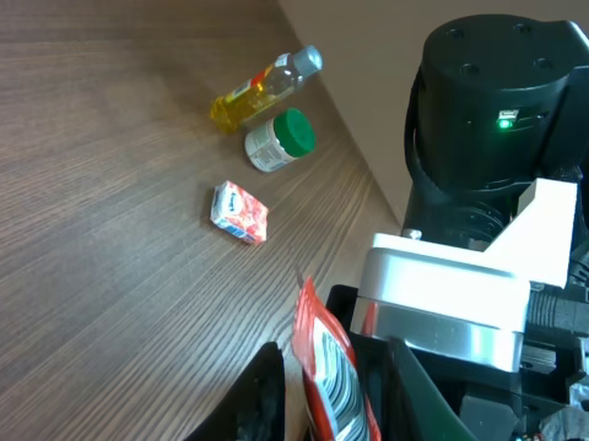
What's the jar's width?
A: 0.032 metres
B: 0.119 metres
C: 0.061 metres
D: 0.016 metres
C
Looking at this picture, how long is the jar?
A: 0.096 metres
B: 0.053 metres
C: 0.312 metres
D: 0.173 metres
A
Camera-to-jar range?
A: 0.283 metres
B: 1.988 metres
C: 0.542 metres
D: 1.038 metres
C
